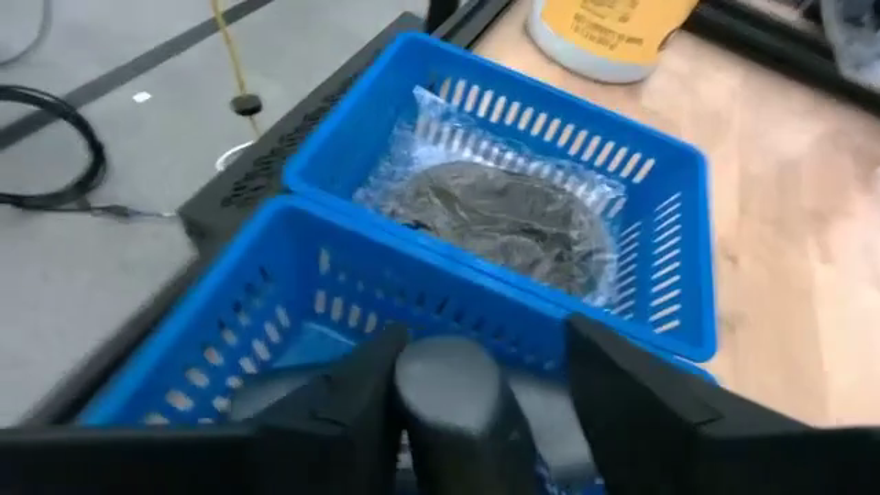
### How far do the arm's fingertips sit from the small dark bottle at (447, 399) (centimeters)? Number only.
3.6

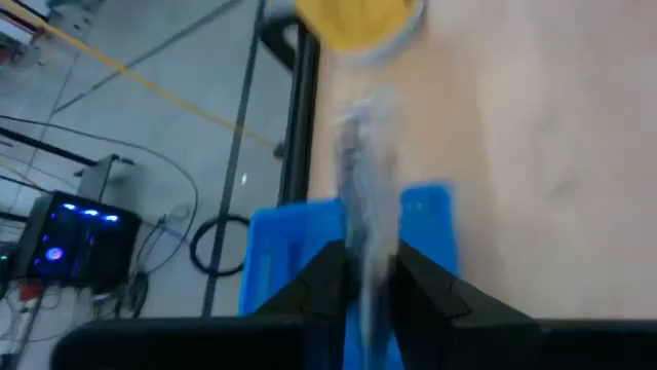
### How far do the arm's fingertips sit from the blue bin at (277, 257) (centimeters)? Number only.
15.8

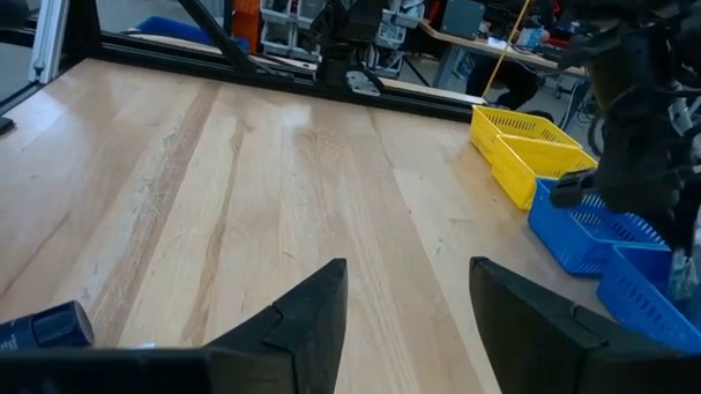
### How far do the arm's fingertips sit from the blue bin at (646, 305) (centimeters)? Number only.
31.5

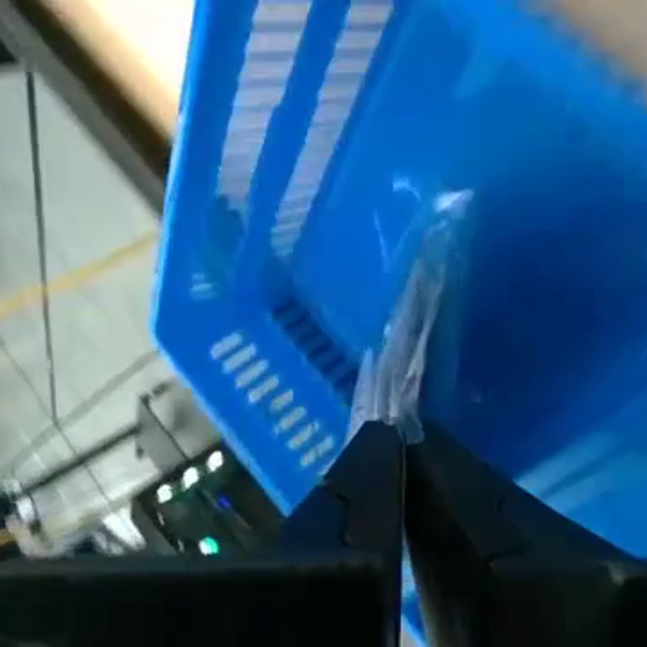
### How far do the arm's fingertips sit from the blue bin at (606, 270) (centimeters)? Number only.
6.4

